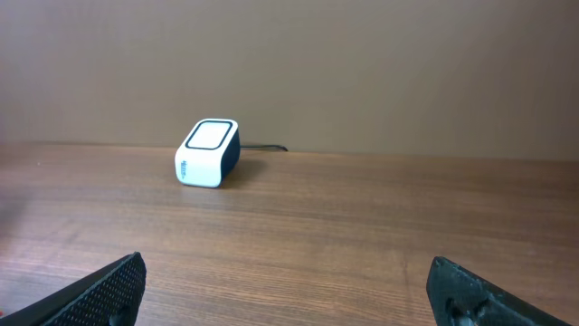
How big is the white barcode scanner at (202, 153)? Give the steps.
True size ≈ 11.1 cm
Edges: (176, 153), (239, 153)
Apparent size = 239 - 176 = 63 px
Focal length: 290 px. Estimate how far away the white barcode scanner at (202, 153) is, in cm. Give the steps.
Depth = focal length * true size / apparent size = 290 * 11.1 / 63 = 51.1 cm
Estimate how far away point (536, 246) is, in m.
0.35
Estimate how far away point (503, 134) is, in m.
0.55
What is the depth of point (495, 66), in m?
0.50
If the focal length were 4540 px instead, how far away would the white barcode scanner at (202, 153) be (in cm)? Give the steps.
Depth = focal length * true size / apparent size = 4540 * 11.1 / 63 = 799.9 cm
